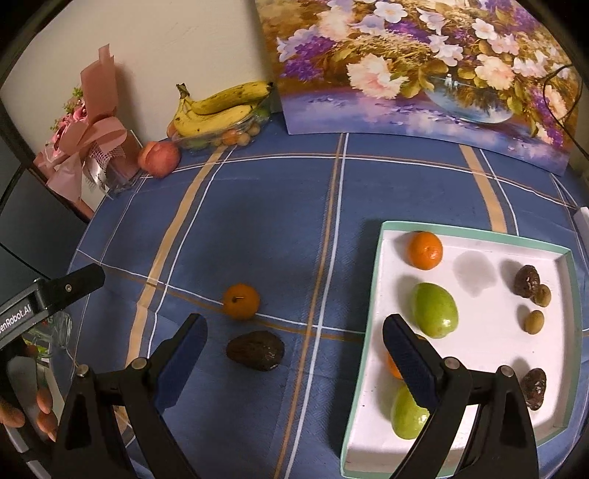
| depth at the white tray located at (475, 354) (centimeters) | 14.5 |
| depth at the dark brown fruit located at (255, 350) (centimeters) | 17.7 |
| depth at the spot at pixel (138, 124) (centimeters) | 45.5 |
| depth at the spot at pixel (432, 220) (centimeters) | 21.6 |
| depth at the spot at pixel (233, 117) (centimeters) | 32.9 |
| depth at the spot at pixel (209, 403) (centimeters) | 18.5 |
